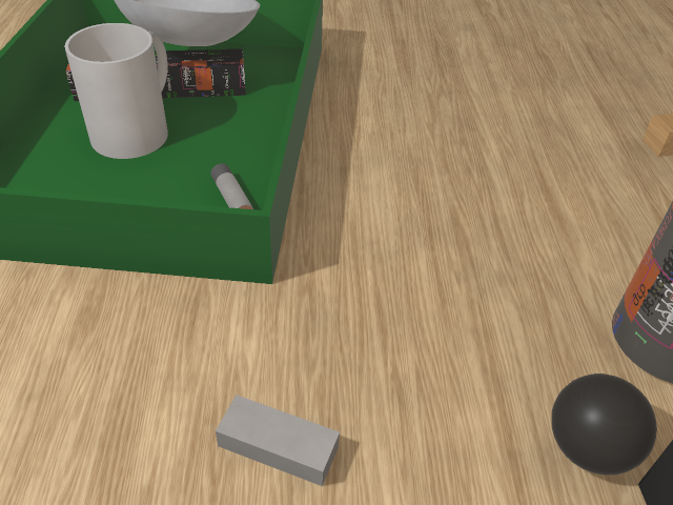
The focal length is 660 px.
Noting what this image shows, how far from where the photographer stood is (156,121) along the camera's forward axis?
2.124 ft

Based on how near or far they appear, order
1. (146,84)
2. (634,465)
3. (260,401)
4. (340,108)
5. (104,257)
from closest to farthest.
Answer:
(634,465), (260,401), (104,257), (146,84), (340,108)

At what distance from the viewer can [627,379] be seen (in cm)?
49.3

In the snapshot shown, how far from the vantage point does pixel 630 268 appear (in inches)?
22.65

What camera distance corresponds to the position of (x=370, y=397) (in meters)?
0.473

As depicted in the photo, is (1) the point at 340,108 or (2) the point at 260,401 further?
(1) the point at 340,108

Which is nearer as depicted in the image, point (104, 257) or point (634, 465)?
point (634, 465)

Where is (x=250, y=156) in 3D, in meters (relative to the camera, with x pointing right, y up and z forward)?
(-0.086, 0.097, 0.663)

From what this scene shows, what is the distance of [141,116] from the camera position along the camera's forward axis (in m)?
0.629

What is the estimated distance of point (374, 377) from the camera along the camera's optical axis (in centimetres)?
48.5

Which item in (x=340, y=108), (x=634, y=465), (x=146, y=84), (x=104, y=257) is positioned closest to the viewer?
(x=634, y=465)

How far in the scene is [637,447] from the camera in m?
0.399

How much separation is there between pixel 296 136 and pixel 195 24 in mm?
152

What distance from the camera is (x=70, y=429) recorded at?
1.462ft

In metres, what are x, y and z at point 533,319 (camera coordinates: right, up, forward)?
(0.158, -0.054, 0.530)

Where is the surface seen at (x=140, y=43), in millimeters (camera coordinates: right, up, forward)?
(-190, 202, 639)

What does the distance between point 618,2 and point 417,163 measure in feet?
1.703

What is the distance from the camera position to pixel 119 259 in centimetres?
54.1

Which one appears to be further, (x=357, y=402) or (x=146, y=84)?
(x=146, y=84)

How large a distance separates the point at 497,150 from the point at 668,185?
17.0 centimetres

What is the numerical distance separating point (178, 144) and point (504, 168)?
0.332 m

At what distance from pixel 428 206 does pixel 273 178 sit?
6.65 inches

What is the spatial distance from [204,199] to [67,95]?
0.242 m
